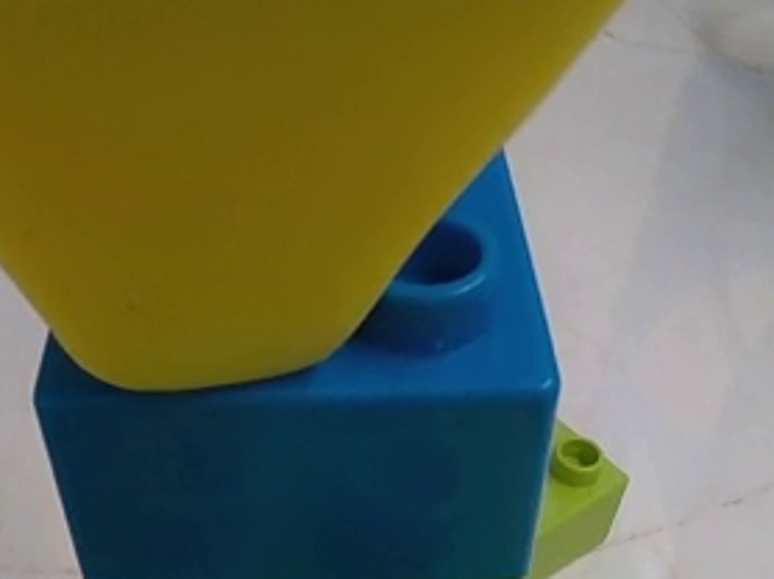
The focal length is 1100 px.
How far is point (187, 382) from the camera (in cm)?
6.5
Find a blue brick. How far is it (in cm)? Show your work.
Pixel: (302, 438)
Edge pixels: (60, 489), (552, 355)
Apparent size = √((552 − 60)² + (489 − 355)²) = 510 px
True size ≈ 3.2 cm
Depth = focal length × true size / apparent size = 1100 × 3.2 / 510 = 6.9 cm
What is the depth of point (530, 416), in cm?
6.6
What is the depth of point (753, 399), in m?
0.254
